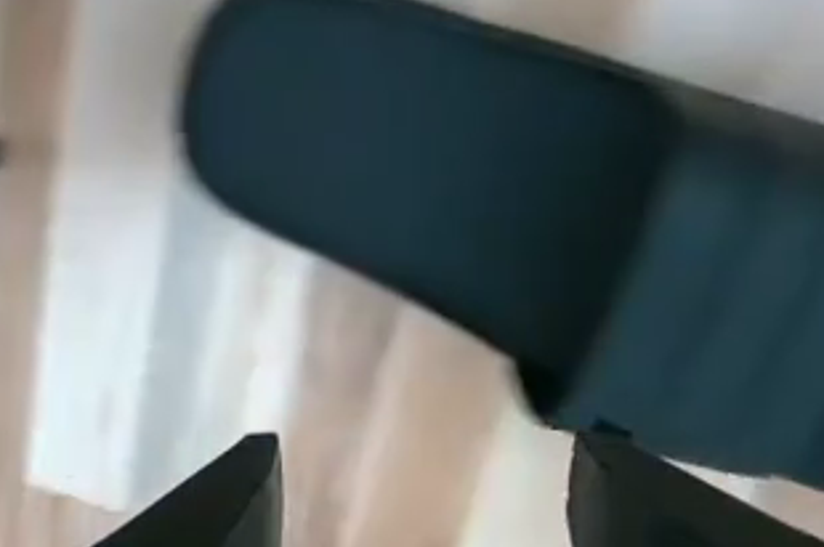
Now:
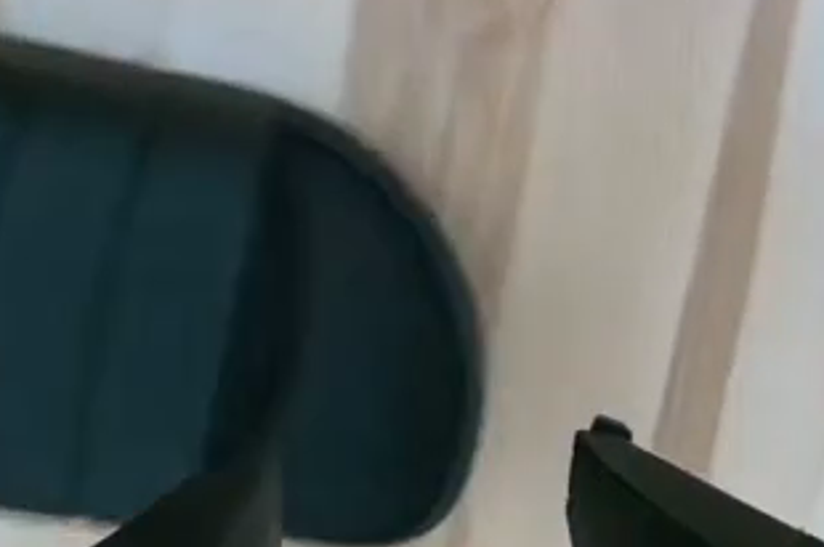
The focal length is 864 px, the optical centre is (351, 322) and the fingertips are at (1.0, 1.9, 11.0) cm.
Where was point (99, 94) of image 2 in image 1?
[801, 154]
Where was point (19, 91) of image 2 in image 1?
[766, 156]
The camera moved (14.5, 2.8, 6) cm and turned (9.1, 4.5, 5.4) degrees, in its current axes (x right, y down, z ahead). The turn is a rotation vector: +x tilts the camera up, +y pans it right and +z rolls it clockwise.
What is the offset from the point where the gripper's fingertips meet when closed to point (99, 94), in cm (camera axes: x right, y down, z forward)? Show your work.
Match in image 1: (801, 154)
Lens distortion: small
Without the rotation = (801, 154) rotated by (-9.1, -4.5, -5.4) degrees = (699, 261)
Shift in x = 699 - 99 = 600 px
Pixels from centre = 699 - 351 = 348 px
Depth = (focal length · move right - pixels from centre · move ahead) / shift = (864 · 14.5 - 348 · 6) / 600 = (12528 - 2088) / 600 = 10440 / 600 = 17.4 cm
Right of the camera = (x - centre x) · depth / focal length = (99 - 351) · 17.4 / 864 = -5.1 cm
Down from the camera = (y - centre y) · depth / focal length = (94 - 322) · 17.4 / 864 = -4.6 cm
Offset = (right, down, depth) - fingertips = (-5.1, -4.6, 17.4) - (1.0, 1.9, 11.0) = (-6.1, -6.5, 6.4) cm
Between the fingers? no
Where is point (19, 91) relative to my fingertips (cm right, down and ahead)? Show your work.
Match in image 1: (766, 156)
Lens distortion: small
Without the rotation = (766, 156) rotated by (-9.1, -4.5, -5.4) degrees = (668, 265)
Shift in x = 668 - 19 = 649 px
Pixels from centre = 668 - 351 = 317 px
Depth = (focal length · move right - pixels from centre · move ahead) / shift = (864 · 14.5 - 317 · 6) / 649 = (12528 - 1902) / 649 = 10626 / 649 = 16.4 cm
Right of the camera = (x - centre x) · depth / focal length = (19 - 351) · 16.4 / 864 = -6.3 cm
Down from the camera = (y - centre y) · depth / focal length = (91 - 322) · 16.4 / 864 = -4.4 cm
Offset = (right, down, depth) - fingertips = (-6.3, -4.4, 16.4) - (1.0, 1.9, 11.0) = (-7.3, -6.3, 5.4) cm
Between the fingers? no
